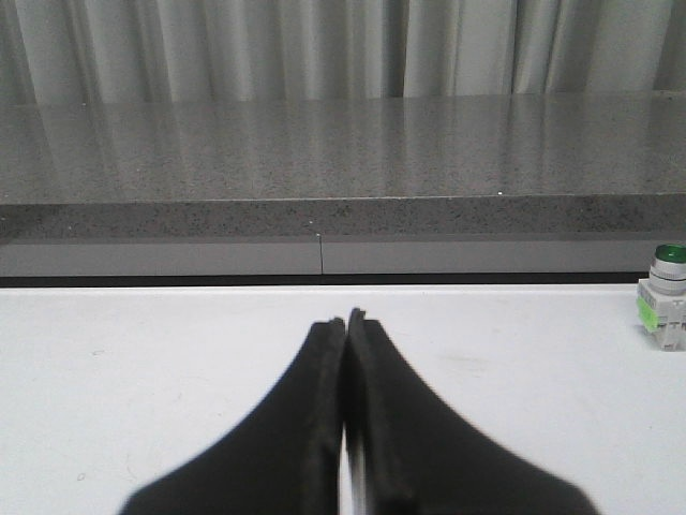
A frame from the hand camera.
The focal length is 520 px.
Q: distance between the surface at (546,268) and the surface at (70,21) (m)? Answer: about 1.090 m
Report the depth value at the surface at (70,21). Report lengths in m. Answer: about 1.120 m
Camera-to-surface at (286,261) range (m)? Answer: about 0.545 m
